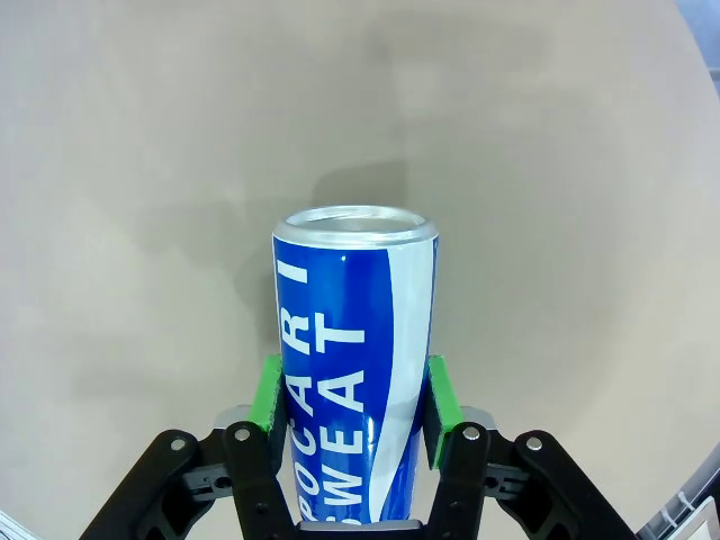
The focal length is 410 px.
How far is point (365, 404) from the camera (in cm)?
11.6
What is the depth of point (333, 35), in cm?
13.7
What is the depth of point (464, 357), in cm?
19.6
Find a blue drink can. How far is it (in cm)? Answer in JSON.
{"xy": [353, 264], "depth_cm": 10.4}
